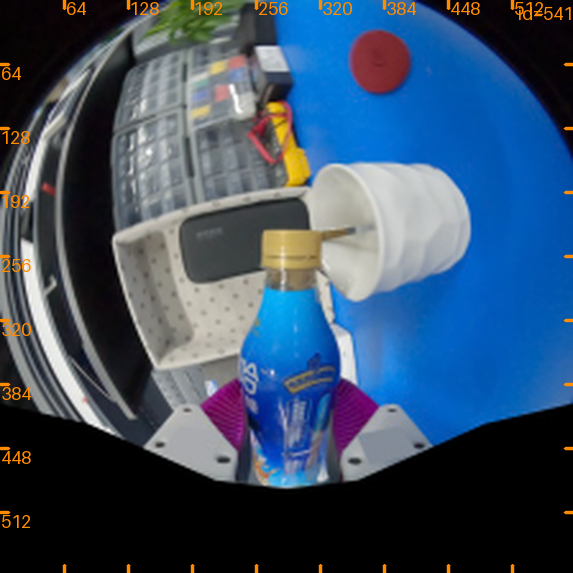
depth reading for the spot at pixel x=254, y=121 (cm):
37.3
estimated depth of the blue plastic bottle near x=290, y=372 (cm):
8.8
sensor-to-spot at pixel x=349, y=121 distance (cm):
19.9
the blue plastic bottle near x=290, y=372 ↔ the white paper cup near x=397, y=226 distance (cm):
8.2
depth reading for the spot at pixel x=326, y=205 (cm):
15.1
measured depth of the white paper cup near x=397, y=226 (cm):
9.4
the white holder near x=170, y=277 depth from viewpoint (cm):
38.6
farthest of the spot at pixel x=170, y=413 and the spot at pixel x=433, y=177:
spot at pixel x=170, y=413
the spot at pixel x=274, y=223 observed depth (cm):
34.8
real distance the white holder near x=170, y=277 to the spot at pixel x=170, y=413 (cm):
57.6
